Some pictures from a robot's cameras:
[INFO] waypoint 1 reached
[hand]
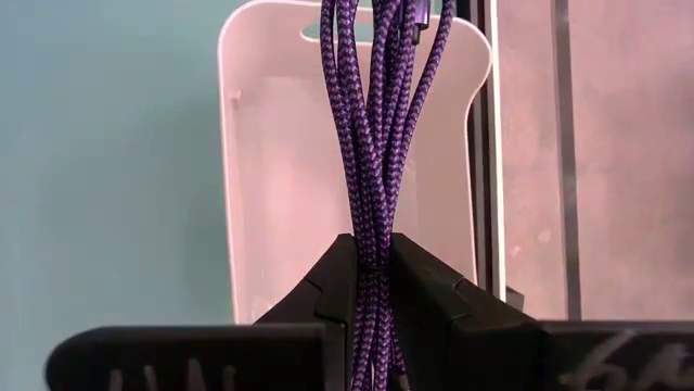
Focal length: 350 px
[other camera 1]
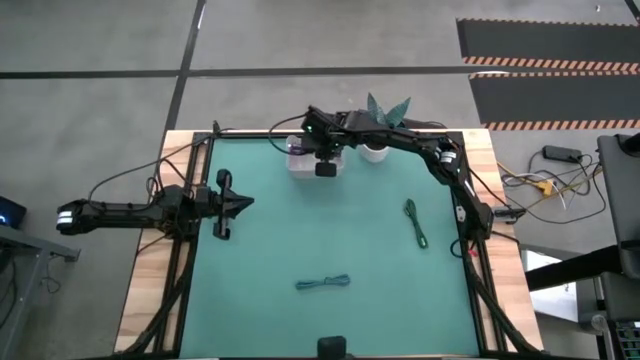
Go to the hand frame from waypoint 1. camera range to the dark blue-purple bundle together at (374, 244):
96 mm
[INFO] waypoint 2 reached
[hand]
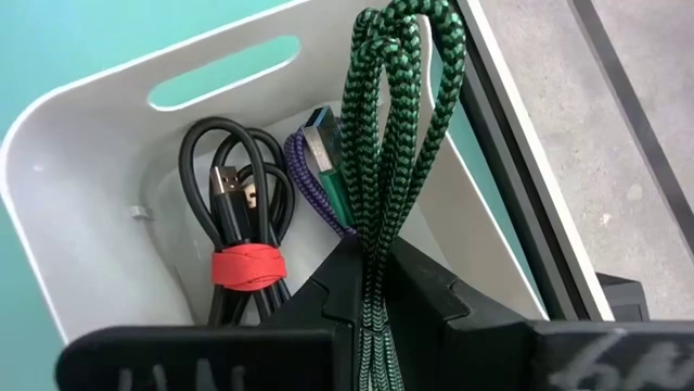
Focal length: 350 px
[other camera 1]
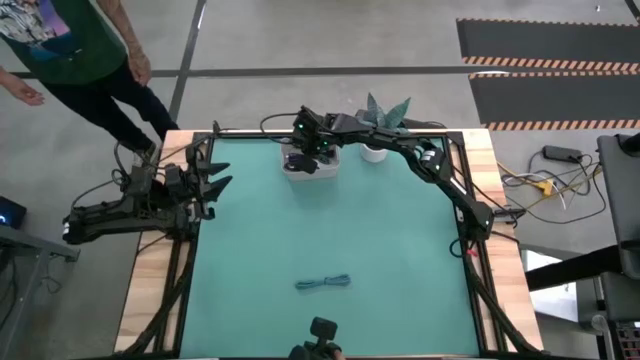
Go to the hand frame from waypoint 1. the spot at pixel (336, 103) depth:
97 mm
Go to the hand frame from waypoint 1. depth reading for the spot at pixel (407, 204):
251 mm
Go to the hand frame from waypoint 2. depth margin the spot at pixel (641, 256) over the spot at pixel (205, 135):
892 mm
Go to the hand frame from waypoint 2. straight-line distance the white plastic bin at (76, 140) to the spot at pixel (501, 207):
195 mm
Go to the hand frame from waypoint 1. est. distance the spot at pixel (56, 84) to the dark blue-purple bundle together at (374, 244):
213 mm
